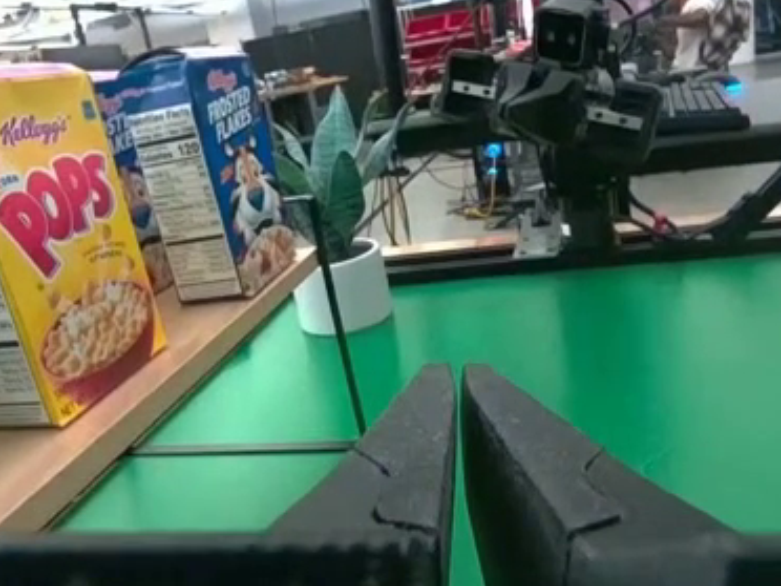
Query: Give me the range from the camera to the blue cereal box @ (194, 112). Use a full sentence.
Result: Looking through the camera, the blue cereal box @ (194, 112) is about 31.9 centimeters away.
Query: How long is the blue cereal box @ (194, 112) please? Use a full sentence.
Result: The span of the blue cereal box @ (194, 112) along its longest direction is 12.3 centimeters.
